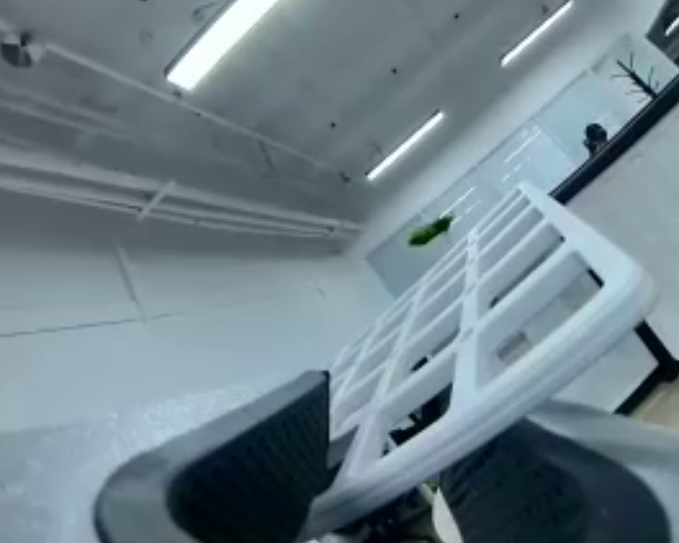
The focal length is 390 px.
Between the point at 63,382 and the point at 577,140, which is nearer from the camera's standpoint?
the point at 63,382

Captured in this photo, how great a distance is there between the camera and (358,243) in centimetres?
572.4

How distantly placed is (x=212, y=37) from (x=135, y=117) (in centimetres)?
142.5

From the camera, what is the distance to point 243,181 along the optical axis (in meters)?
3.982

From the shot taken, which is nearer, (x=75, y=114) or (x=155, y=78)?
(x=75, y=114)

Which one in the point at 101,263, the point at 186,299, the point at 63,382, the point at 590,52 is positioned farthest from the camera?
the point at 590,52

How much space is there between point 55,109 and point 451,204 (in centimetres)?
461.8

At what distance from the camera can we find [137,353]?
2374 millimetres

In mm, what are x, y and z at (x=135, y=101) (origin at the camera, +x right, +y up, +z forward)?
(-1573, 1205, 2603)

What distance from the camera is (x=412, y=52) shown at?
409.0 centimetres

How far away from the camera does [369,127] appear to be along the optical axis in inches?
196.19

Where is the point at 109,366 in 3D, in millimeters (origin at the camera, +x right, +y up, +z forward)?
(-1338, -587, 2175)

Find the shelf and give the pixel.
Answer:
[484, 322]

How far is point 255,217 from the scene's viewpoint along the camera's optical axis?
3515 millimetres

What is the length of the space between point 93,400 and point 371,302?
3.730 m

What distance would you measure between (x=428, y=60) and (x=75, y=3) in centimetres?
397.6

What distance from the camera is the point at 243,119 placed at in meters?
3.635

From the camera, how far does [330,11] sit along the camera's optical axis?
2941 millimetres
